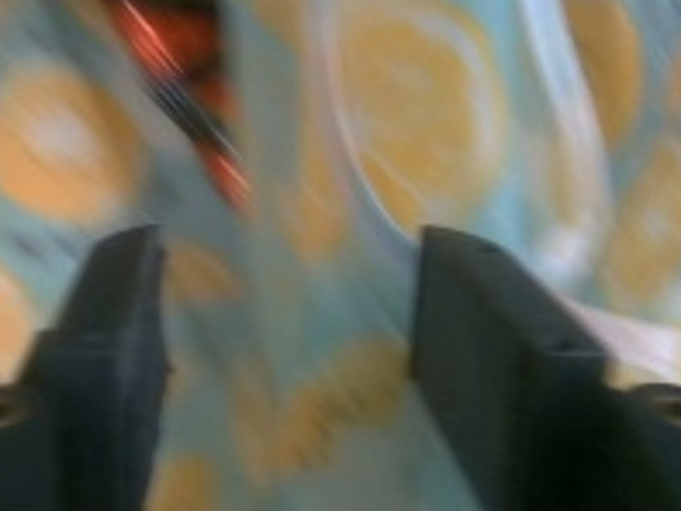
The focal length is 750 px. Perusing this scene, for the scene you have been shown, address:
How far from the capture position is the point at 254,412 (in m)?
0.194

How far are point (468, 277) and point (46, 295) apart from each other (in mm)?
130

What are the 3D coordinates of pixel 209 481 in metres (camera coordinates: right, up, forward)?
(-0.033, -0.056, 0.183)

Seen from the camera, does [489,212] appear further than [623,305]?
No

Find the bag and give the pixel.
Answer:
[302, 167]

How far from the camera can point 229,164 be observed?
0.705 ft

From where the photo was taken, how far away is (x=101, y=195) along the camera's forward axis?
19.7cm

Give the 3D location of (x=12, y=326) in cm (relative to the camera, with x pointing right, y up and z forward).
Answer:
(-8.1, -1.8, 17.7)

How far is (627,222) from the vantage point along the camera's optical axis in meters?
0.236

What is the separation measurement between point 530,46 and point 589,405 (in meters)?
0.105

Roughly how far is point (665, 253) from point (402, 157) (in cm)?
12.9

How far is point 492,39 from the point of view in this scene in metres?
0.157

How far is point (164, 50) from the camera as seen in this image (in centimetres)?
21.7

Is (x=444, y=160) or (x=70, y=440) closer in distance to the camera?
(x=70, y=440)

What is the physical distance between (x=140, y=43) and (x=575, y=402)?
181mm

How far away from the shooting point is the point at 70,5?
0.212 metres

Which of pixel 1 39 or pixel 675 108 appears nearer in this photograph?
pixel 1 39

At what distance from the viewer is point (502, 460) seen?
7.8cm
